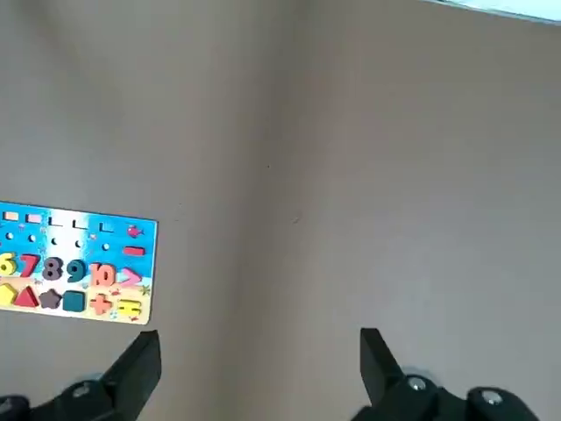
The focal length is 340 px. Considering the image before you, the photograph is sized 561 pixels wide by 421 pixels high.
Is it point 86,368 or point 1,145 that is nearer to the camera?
point 1,145

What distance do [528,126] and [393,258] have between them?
314 mm

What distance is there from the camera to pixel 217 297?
0.57 meters

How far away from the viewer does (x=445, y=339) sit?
0.59 m

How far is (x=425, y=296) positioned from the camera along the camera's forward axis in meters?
0.58

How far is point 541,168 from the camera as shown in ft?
1.86

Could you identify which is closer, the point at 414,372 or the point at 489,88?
the point at 489,88

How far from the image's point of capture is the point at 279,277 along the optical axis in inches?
22.59

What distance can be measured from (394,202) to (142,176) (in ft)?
1.38

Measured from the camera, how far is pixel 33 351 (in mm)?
578

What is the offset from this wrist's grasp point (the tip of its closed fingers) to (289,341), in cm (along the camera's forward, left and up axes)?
(42.8, -2.2, -16.8)

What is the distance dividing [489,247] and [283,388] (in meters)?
0.43

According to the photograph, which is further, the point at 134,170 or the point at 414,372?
the point at 414,372

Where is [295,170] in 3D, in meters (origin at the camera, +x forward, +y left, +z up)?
(0.560, -0.023, 0.068)

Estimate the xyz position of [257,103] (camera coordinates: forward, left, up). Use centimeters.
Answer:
(55.0, 4.0, 17.6)

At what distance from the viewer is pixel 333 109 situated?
1.815 feet

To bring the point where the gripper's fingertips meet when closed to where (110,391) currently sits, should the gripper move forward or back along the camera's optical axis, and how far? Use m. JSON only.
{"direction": "back", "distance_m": 0.052}

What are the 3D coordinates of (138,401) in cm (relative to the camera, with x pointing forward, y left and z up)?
(11.8, 5.0, -6.6)

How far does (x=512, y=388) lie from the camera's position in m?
0.60

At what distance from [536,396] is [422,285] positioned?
29.2cm

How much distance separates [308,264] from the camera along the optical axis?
0.57 meters

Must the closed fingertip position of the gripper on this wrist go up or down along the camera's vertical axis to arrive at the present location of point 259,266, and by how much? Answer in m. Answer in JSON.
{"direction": "down", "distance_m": 0.036}

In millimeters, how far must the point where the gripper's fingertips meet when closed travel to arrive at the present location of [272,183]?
418

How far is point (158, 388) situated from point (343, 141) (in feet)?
1.73

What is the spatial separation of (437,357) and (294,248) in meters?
0.32
